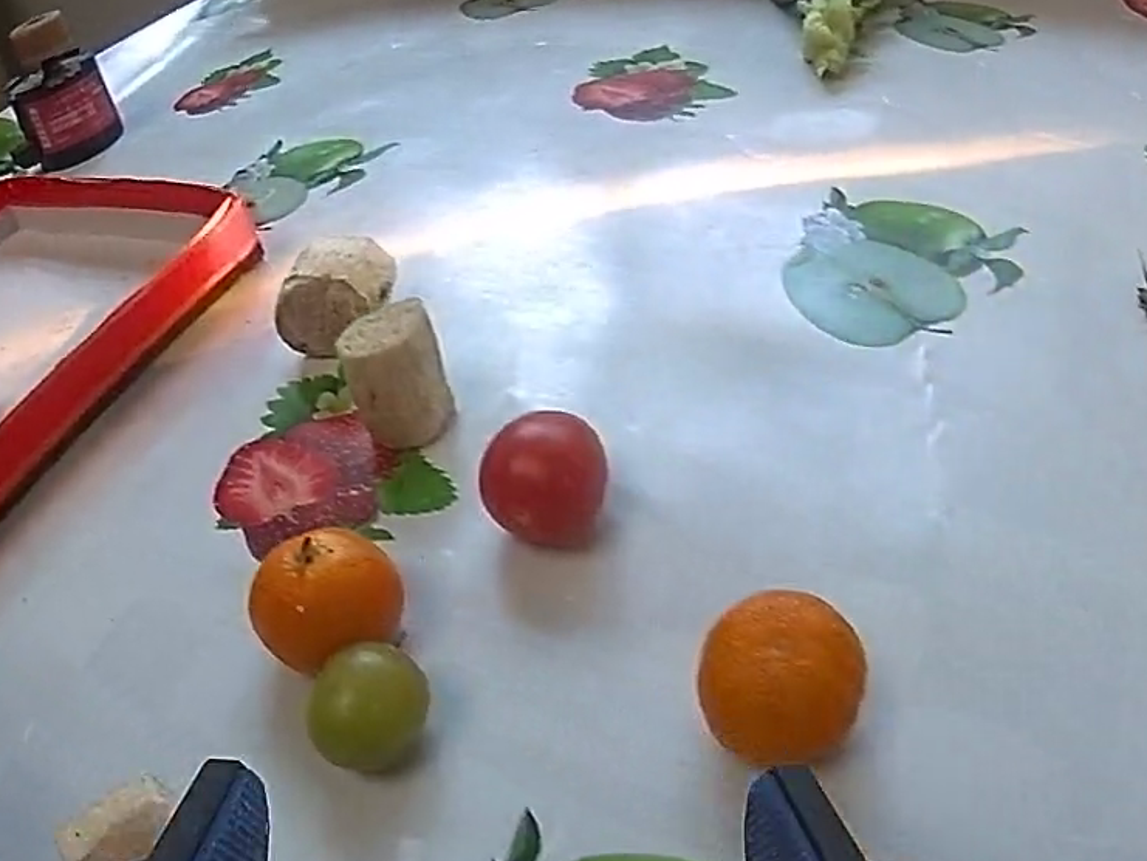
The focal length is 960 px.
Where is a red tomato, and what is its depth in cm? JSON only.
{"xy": [539, 476], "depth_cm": 22.4}
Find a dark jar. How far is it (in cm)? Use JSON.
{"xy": [58, 98], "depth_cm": 46.5}
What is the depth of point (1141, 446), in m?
0.221
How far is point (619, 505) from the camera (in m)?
0.243
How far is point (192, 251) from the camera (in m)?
0.318
